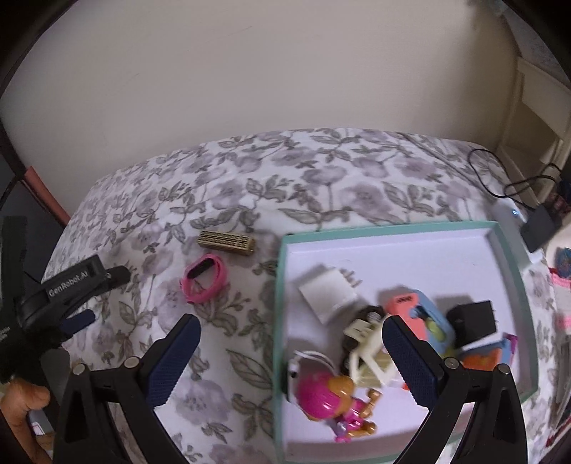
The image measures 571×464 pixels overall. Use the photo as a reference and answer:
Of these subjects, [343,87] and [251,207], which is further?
[343,87]

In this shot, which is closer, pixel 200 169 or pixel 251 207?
pixel 251 207

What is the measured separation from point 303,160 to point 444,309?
312 millimetres

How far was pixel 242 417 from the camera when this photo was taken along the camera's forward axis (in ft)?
0.564

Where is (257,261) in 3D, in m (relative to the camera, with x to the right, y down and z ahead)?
(-0.038, 0.012, 0.266)

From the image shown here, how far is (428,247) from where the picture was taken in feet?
0.756

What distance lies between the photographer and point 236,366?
8.00 inches

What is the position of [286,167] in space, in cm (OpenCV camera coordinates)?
(-0.6, -14.2, 35.2)

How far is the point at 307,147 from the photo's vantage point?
0.375 metres

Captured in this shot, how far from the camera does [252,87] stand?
0.368 m

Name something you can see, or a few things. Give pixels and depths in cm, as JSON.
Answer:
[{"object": "teal box", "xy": [280, 321], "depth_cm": 20.0}]

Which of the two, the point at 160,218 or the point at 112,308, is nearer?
the point at 112,308

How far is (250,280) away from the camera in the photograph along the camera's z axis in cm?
25.4

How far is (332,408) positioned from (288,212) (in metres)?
0.233

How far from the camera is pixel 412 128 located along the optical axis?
1.272 feet

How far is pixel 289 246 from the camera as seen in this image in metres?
0.248

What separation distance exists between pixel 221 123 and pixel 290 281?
0.428 m

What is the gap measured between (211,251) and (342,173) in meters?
0.227
